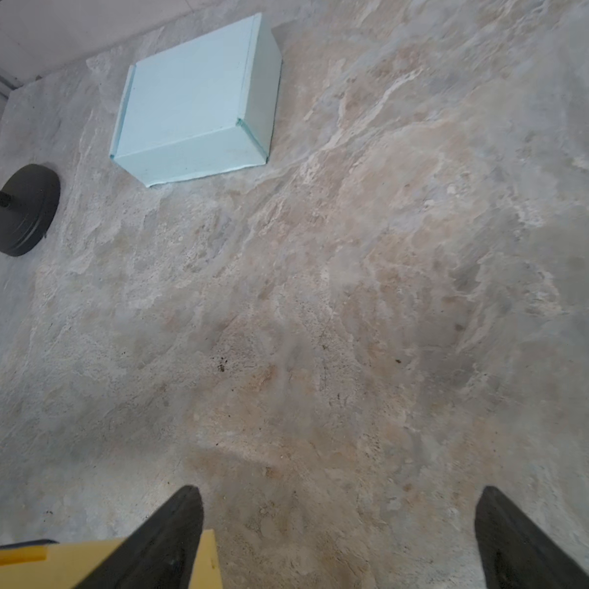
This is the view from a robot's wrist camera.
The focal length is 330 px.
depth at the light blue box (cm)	28
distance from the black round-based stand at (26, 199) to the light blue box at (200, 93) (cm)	29
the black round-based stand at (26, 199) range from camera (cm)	41
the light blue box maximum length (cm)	16
